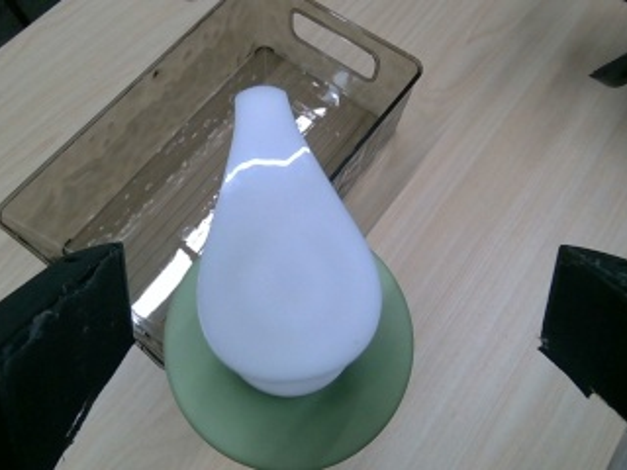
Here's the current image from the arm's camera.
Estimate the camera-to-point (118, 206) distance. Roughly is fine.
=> Roughly 13 inches from the viewpoint.
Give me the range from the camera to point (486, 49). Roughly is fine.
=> The camera is 16 inches from point (486, 49).
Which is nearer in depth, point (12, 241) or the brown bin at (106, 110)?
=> The closer one is the brown bin at (106, 110).
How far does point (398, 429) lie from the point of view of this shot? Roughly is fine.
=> About 12 inches.
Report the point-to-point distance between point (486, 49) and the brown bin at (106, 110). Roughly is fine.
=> I get 13 inches.
